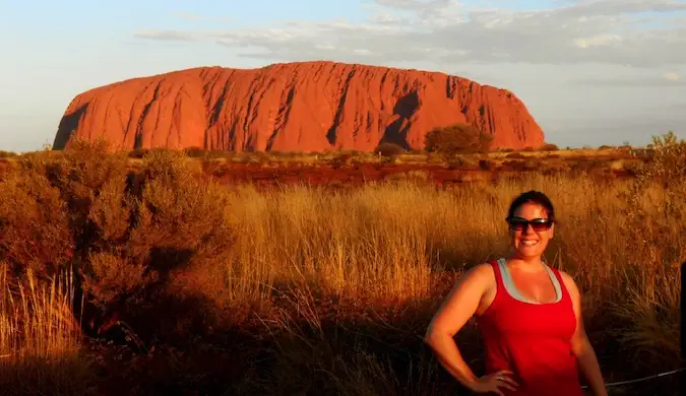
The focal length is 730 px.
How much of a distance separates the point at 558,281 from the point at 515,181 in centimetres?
1349

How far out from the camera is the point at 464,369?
2.46 meters

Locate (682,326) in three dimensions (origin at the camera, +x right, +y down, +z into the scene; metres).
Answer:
(1.10, 0.42, 2.37)

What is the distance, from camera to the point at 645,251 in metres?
5.79

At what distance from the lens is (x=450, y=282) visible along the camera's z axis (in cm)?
618

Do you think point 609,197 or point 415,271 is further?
point 609,197

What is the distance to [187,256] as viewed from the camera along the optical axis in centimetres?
636

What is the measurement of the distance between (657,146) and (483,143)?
62.3 meters

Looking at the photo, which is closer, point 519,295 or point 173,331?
point 519,295

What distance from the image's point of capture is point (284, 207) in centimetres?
1062

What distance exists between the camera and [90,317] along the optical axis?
611 centimetres

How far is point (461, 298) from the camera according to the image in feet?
8.14

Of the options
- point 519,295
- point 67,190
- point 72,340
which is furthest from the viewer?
point 67,190

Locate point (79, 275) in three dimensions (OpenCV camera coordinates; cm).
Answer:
(-228, 67, 628)

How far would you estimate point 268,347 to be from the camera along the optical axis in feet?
17.5

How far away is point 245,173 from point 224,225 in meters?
21.9

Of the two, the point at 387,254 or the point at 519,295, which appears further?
the point at 387,254

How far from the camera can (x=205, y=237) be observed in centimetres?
676

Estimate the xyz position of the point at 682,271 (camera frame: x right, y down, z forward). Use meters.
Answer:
(1.09, 0.24, 2.34)

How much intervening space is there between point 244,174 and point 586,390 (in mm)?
24224

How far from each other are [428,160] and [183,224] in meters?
35.5

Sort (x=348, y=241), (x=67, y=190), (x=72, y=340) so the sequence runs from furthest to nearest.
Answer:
1. (x=348, y=241)
2. (x=67, y=190)
3. (x=72, y=340)

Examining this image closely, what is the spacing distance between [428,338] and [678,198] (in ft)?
13.7
